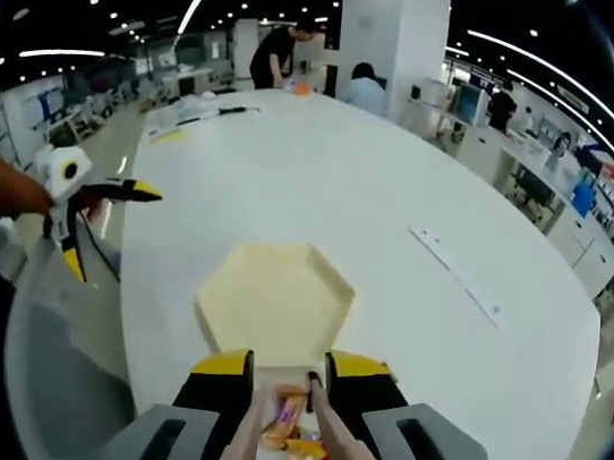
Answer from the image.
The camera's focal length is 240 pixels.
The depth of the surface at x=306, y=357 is 277 mm.
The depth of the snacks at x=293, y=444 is 184 mm.
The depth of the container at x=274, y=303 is 336 mm.
